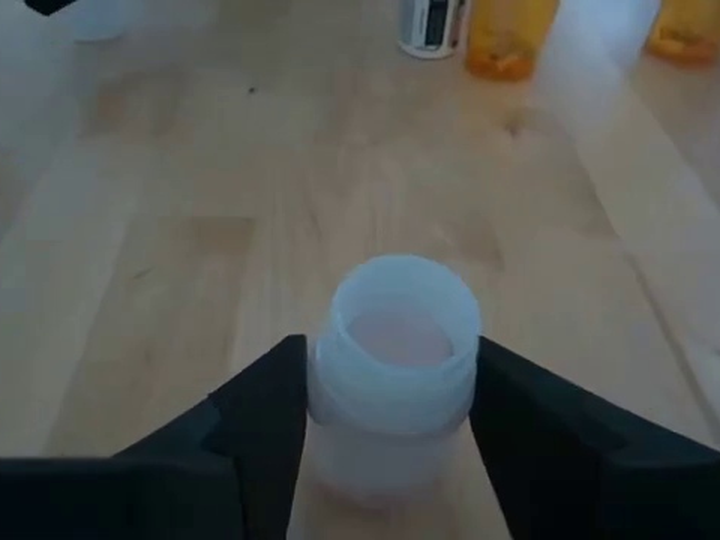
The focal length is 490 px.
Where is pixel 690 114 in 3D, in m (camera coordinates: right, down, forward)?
(0.164, -0.077, 0.247)

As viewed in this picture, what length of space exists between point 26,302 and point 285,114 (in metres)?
0.14

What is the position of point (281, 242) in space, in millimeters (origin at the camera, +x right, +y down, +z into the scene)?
(-30, -10, 182)

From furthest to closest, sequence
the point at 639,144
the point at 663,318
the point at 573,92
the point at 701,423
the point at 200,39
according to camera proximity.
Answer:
1. the point at 200,39
2. the point at 573,92
3. the point at 639,144
4. the point at 663,318
5. the point at 701,423

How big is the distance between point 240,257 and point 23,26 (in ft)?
0.81

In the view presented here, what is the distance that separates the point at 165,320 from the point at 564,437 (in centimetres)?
13.0

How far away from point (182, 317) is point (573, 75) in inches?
9.41

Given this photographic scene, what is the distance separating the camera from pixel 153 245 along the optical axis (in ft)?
0.59

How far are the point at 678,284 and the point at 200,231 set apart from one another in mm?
176

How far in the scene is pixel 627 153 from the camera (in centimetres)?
22.4

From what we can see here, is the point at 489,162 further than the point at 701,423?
Yes

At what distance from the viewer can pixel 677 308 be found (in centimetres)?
16.9

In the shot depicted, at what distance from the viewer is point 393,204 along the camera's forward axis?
19.7 cm

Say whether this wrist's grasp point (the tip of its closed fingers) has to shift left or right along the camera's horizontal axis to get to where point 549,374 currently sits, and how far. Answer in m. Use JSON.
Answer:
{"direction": "right", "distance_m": 0.027}

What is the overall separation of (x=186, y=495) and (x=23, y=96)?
0.27 meters

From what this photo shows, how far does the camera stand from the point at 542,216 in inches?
7.72

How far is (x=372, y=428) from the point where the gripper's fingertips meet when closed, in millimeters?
22

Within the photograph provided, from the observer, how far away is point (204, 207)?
0.19 meters

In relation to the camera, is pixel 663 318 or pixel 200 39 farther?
pixel 200 39

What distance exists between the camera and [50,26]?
0.954 feet

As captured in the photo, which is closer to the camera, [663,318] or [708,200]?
[663,318]

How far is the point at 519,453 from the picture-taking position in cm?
7.9

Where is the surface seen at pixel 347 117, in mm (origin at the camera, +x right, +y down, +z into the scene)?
(-7, -74, 236)

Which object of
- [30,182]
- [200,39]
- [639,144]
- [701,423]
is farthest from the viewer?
[200,39]

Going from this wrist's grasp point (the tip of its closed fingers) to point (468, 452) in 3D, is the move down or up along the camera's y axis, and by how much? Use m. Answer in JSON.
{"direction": "down", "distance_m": 0.030}

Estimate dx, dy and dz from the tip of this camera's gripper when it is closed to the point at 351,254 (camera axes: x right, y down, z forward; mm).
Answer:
(-9, -26, 70)

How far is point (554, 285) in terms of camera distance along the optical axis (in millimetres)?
174
